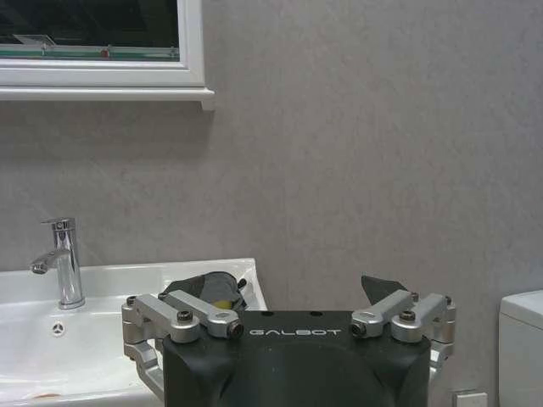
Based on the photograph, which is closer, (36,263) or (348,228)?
(36,263)

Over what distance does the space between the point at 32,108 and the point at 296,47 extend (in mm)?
628

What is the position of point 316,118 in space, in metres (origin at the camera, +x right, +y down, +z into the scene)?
(0.126, -0.220, 0.831)

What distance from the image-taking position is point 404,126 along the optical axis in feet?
2.83

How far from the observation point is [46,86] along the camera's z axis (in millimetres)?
648

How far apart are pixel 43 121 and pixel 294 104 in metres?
0.58

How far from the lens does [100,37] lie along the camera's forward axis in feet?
2.27

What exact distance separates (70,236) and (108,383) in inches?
11.75

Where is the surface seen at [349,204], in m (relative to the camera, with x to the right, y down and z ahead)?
(0.213, -0.003, 0.856)

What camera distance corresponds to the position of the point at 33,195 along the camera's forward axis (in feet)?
2.47

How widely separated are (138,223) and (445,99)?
84.7cm

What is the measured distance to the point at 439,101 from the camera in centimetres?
87.0

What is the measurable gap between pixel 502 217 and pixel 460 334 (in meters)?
0.35

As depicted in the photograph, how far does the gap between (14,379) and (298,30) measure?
950 millimetres

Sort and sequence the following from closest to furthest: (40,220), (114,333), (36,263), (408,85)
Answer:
(36,263) < (114,333) < (40,220) < (408,85)

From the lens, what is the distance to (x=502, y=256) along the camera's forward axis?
0.92m

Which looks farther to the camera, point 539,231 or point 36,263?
point 539,231

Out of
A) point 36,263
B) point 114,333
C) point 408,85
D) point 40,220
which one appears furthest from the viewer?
point 408,85

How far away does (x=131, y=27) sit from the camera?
698 millimetres

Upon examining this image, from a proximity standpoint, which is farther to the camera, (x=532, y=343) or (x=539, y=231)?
(x=539, y=231)

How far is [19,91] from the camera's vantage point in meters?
0.64

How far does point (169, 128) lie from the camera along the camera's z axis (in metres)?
0.78

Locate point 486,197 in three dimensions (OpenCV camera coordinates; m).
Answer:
(0.604, -0.025, 0.903)
